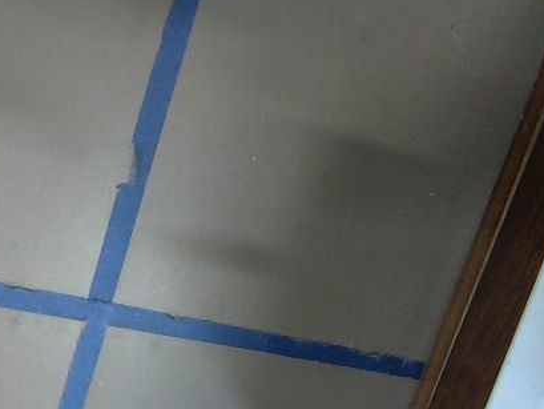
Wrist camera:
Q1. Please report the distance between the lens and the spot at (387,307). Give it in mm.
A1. approximately 290 mm

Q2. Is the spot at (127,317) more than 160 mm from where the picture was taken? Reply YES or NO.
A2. YES

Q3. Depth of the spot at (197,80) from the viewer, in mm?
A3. approximately 234 mm

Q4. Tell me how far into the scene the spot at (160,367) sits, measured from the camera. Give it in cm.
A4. approximately 26.4 cm

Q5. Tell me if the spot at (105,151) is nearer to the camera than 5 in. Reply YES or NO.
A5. NO

